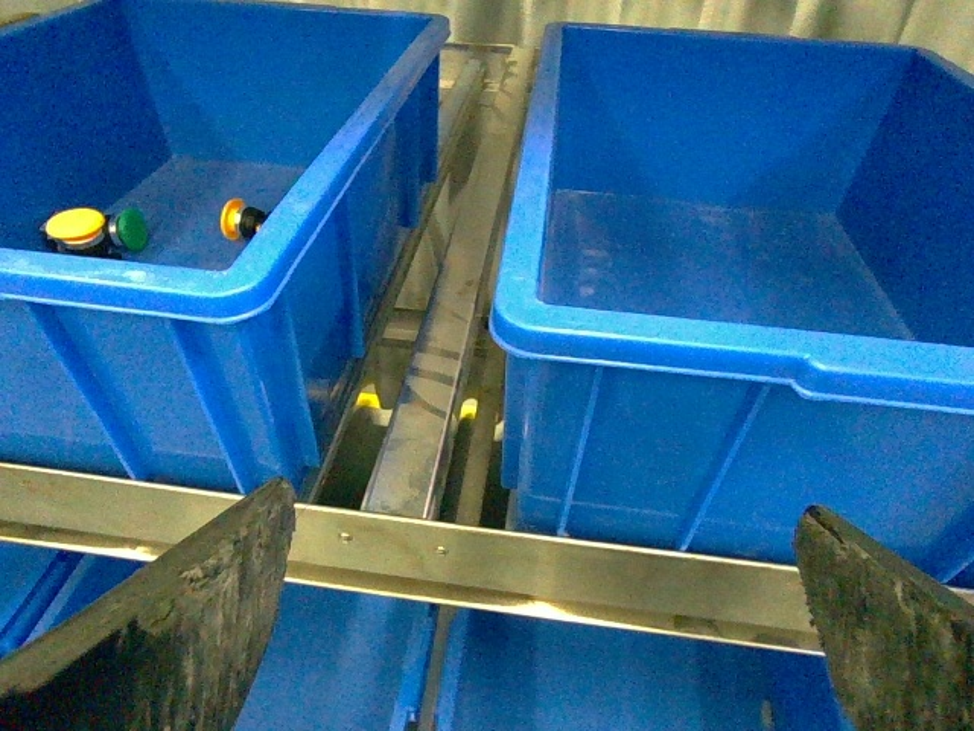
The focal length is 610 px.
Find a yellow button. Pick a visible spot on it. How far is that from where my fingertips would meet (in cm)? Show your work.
Where the fingertips would meet: at (539, 503), depth ~ 10.2 cm
Yellow button: at (76, 224), depth ~ 49.7 cm
Ahead = object depth - fingertip depth = 49.7 - 10.2 = 39.5 cm
Right of the fingertips ~ -34.7 cm
Down from the fingertips ~ -14.5 cm
Distance = sqrt(ahead**2 + right**2 + down**2) = sqrt(39.5**2 + (-34.7)**2 + (-14.5)**2) = 54.5 cm
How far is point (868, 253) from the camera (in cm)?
58.5
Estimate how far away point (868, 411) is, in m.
0.24
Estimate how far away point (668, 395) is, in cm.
25.1
